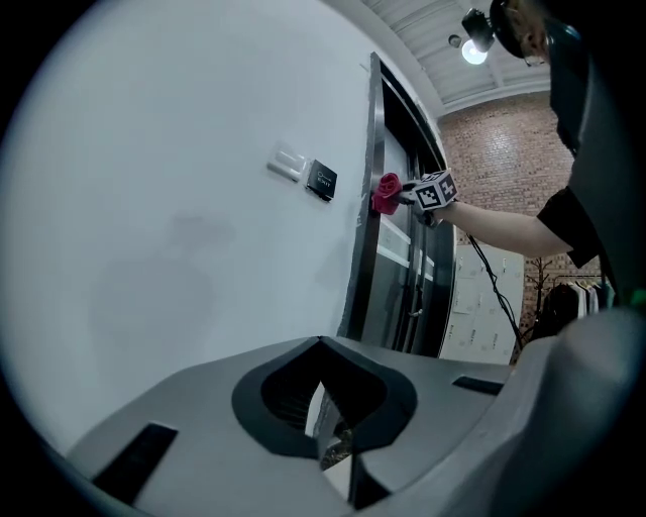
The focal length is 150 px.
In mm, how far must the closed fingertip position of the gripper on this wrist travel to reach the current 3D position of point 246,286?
223

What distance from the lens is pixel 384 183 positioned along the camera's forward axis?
1.356 feet

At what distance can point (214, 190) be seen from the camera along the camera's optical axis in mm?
236

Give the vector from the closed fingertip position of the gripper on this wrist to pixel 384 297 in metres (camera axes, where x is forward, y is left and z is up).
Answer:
(0.807, -0.395, -0.216)

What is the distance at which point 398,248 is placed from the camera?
102.5 cm

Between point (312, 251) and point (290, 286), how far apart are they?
0.097m

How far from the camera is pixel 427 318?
5.529 ft

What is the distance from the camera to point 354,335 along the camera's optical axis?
40.4 centimetres

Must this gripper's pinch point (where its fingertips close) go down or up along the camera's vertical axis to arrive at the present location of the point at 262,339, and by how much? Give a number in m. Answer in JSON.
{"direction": "down", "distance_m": 0.125}

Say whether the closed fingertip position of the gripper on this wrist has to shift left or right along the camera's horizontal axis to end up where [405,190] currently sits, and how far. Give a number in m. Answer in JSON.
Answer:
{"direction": "right", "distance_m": 0.244}

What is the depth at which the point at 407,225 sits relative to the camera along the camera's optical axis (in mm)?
1141

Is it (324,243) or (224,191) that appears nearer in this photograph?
(224,191)

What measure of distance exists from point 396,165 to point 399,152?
0.214 m

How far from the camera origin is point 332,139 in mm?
407

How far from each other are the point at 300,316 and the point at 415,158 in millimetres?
1740

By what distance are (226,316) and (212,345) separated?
0.066 m

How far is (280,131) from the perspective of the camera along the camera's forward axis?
12.12 inches

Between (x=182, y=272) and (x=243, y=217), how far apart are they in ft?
0.489

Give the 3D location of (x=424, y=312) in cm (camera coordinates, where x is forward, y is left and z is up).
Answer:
(156.7, -124.3, -69.0)

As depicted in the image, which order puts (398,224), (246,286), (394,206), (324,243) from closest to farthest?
(246,286) < (324,243) < (394,206) < (398,224)

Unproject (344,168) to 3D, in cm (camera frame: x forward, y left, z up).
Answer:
(43.4, -7.4, 27.2)

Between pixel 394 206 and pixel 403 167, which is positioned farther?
pixel 403 167

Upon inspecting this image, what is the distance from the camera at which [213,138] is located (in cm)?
22.2

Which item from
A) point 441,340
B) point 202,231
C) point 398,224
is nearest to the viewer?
point 202,231

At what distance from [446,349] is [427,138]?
248.8 centimetres

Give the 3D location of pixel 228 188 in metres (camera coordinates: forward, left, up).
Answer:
(0.252, 0.176, 0.128)
